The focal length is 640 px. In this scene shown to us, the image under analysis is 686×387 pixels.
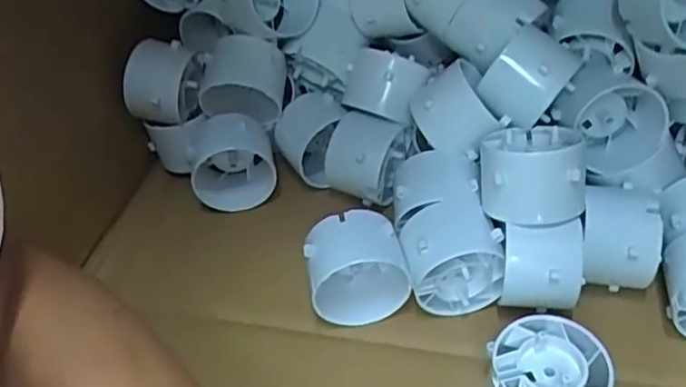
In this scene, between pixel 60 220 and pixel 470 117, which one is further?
pixel 60 220

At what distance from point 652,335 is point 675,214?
60 millimetres

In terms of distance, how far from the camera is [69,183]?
44.6 centimetres

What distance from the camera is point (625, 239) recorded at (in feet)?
0.999

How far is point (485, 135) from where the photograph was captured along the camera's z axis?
32.7 cm

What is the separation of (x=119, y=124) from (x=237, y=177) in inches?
3.21

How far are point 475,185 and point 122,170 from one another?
247 millimetres

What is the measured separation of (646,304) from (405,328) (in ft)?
0.403

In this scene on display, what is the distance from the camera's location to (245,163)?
393mm

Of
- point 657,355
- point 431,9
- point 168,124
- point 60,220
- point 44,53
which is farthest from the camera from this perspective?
point 60,220

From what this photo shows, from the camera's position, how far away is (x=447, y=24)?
34.3cm

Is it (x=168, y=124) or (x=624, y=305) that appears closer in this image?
(x=624, y=305)

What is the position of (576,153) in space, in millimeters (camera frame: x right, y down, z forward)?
(107, -18, 294)

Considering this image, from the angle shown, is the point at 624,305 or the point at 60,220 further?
the point at 60,220

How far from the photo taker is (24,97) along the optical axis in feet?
1.121

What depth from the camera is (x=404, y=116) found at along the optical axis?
0.363m

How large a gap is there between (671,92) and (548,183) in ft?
0.292

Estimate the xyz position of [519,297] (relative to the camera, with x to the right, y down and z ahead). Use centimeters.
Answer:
(8.5, 5.0, 30.9)

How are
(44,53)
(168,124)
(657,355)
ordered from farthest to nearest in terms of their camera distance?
(168,124)
(657,355)
(44,53)

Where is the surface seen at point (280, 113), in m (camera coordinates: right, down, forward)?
(-0.036, -0.047, 0.376)

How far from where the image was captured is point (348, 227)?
1.037ft

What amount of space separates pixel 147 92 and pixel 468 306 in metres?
0.219

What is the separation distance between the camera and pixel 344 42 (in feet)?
1.225
